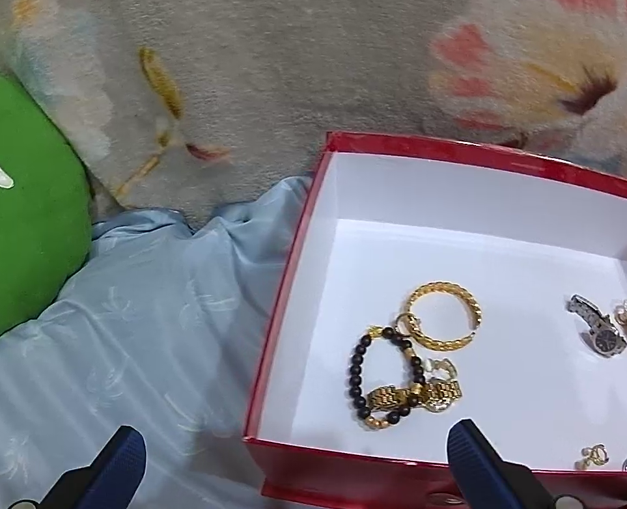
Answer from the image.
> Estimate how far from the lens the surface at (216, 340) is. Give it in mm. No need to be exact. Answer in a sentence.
The z-distance from the camera to the surface at (216, 340) is 273 millimetres.
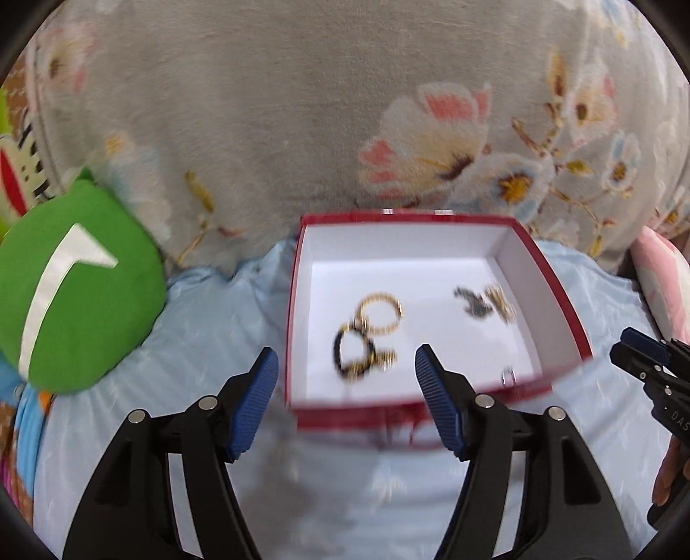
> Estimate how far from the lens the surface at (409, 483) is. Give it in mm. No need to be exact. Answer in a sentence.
The z-distance from the camera to the surface at (409, 483) is 194 millimetres.
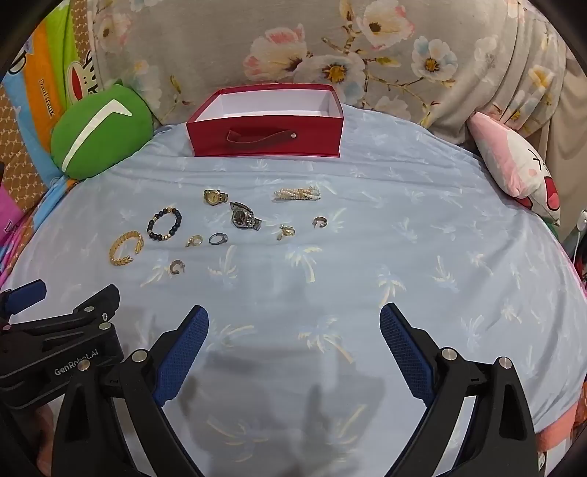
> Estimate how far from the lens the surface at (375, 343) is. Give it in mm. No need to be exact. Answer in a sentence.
The z-distance from the camera to the surface at (375, 343) is 188 millimetres.
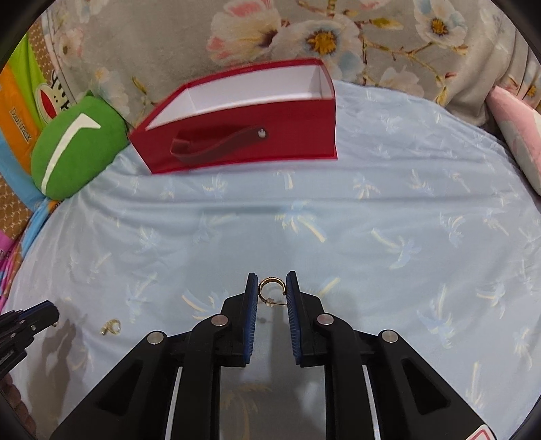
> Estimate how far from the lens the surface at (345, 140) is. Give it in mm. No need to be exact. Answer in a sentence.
The z-distance from the camera to the surface at (345, 140) is 310 millimetres.
